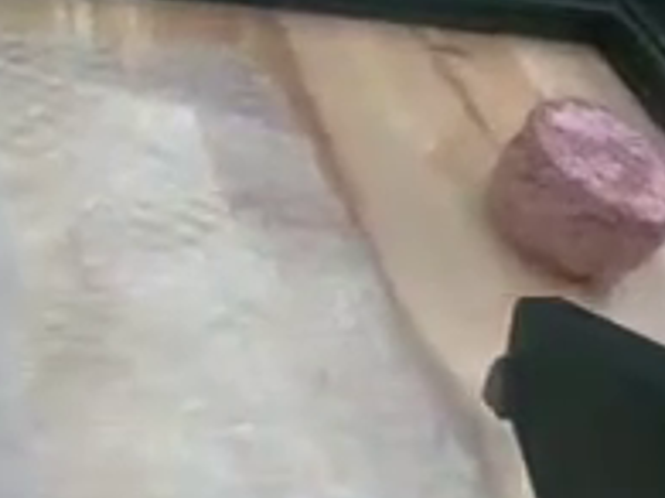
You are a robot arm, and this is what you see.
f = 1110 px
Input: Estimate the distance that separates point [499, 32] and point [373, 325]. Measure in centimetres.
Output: 25.6 cm
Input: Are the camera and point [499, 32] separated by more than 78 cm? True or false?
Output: false
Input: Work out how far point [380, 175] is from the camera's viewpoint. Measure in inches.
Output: 16.6 in
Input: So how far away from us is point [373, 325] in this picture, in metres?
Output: 0.361 m
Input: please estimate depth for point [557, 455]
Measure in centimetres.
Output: 10.4 cm
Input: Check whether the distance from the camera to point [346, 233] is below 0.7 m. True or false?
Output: true
